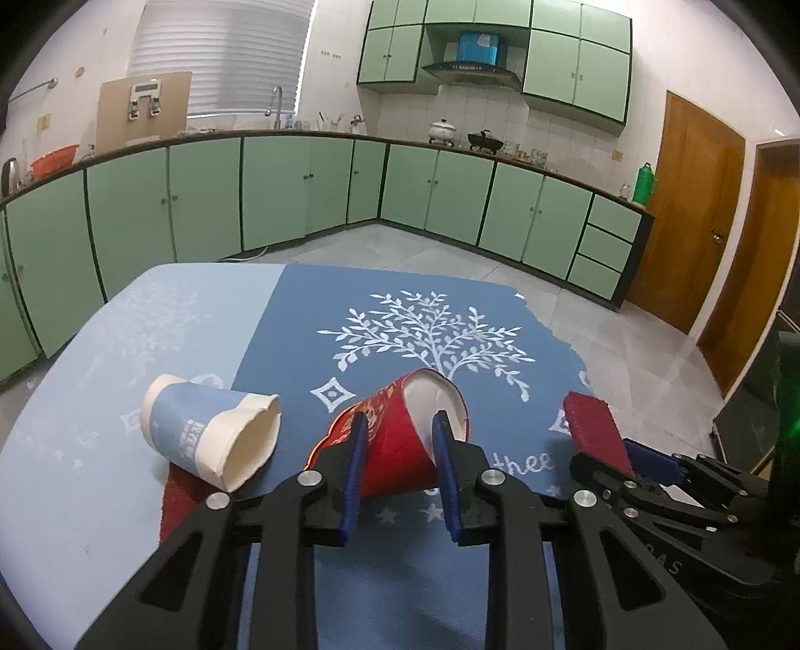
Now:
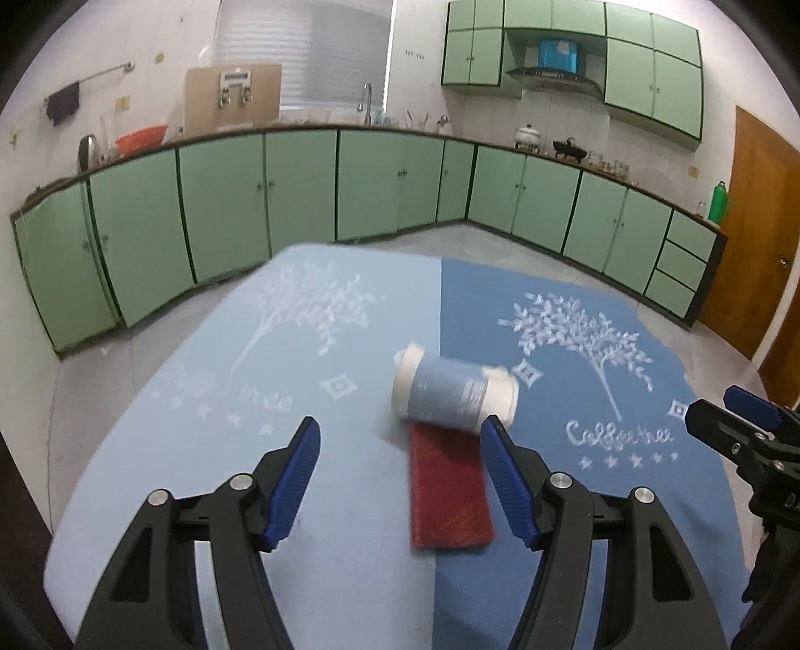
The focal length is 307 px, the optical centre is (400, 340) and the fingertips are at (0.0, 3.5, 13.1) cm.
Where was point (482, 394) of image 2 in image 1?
[197, 438]
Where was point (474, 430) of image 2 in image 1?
[199, 476]
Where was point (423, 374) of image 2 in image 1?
[156, 413]
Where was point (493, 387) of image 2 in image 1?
[213, 426]
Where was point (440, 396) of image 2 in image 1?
[168, 437]
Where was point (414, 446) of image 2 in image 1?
[166, 488]
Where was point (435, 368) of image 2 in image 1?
[170, 405]
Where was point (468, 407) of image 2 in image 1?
[185, 452]
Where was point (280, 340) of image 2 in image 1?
[105, 373]
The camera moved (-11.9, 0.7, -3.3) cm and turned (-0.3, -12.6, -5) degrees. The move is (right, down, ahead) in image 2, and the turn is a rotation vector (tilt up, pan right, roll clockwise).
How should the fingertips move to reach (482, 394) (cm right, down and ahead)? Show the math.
In image 1: (197, 438)
Lens distortion: too large to triangulate
Depth ~ 17.0 cm
Right of the camera ~ 4.7 cm
Down from the camera ~ 3.1 cm
Offset = (right, down, depth) - fingertips = (4.7, 3.1, 17.0) - (0.0, 3.5, 13.1) = (4.7, -0.4, 3.9) cm
Between the fingers? no
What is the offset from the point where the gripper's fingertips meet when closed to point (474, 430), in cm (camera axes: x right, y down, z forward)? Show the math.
In image 1: (199, 476)
Lens distortion: too large to triangulate
Depth ~ 16.9 cm
Right of the camera ~ 4.3 cm
Down from the camera ~ 5.2 cm
Offset = (right, down, depth) - fingertips = (4.3, 5.2, 16.9) - (0.0, 3.5, 13.1) = (4.3, 1.7, 3.8) cm
Between the fingers? no
